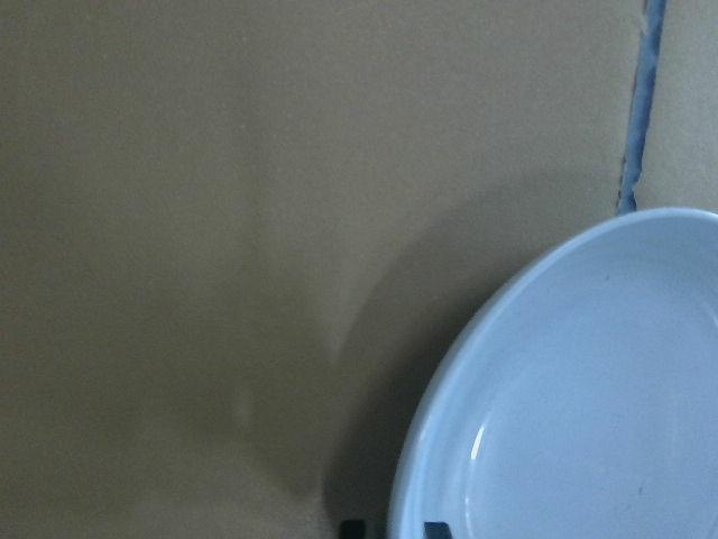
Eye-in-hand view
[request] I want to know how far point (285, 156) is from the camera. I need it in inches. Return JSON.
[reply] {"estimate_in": 5.9}
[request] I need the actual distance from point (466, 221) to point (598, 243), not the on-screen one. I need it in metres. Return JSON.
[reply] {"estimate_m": 0.044}
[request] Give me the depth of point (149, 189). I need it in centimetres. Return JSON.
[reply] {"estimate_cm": 13.8}
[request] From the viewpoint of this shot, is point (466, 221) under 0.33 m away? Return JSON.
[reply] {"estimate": true}
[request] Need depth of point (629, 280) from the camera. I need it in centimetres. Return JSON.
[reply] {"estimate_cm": 19.0}
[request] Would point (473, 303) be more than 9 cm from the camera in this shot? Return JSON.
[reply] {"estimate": true}
